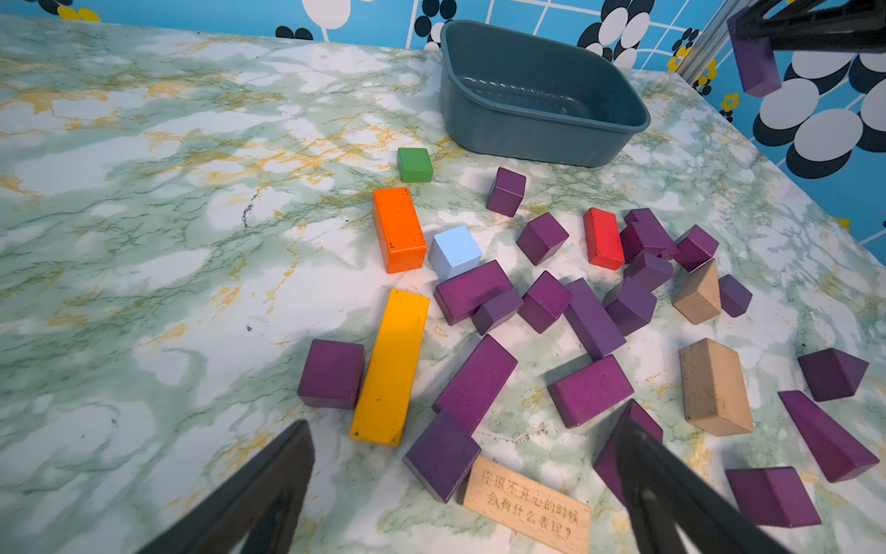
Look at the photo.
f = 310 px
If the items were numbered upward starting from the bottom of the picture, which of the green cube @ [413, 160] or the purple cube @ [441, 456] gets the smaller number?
the purple cube

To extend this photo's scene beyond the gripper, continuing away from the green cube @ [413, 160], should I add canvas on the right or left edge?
right

